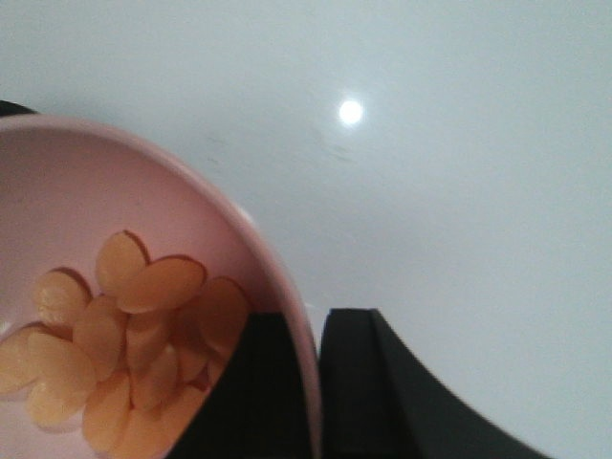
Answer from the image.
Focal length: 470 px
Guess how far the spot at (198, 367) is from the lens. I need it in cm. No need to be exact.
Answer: ~15cm
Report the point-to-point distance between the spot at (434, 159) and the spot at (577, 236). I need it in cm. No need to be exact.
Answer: ~10cm
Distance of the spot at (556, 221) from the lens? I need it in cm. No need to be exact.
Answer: ~29cm
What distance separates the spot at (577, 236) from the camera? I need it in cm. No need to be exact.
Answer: ~29cm
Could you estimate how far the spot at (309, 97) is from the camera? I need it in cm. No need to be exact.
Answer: ~34cm
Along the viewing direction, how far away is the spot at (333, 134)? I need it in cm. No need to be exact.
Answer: ~33cm
